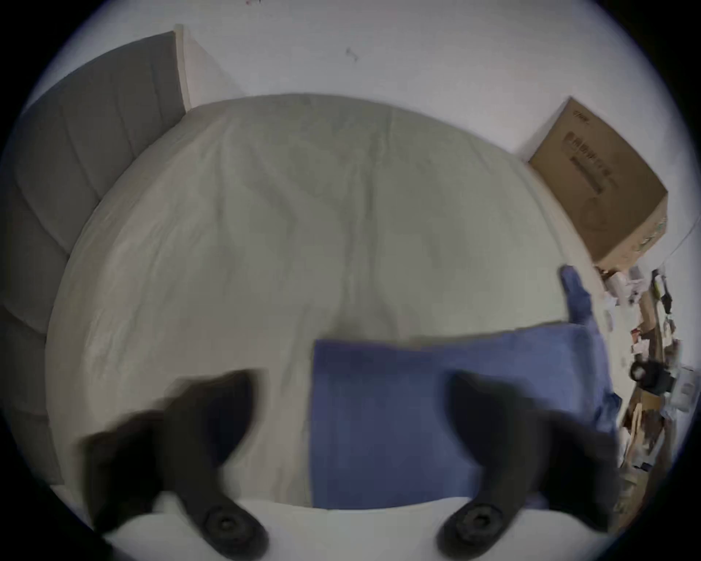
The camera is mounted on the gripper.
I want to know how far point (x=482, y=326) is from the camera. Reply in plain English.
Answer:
Maybe 191 millimeters.
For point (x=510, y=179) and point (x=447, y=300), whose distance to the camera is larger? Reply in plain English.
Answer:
I think point (x=510, y=179).
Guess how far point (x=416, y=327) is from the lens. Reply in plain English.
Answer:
Maybe 178 millimeters.
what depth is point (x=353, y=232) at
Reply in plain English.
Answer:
It's roughly 216 millimeters from the lens.
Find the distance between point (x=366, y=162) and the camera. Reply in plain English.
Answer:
It's 290 millimeters away.
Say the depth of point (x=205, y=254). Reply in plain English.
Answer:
Depth: 175 millimeters.
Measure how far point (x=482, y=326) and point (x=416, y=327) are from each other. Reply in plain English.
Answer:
It comes to 84 millimeters.
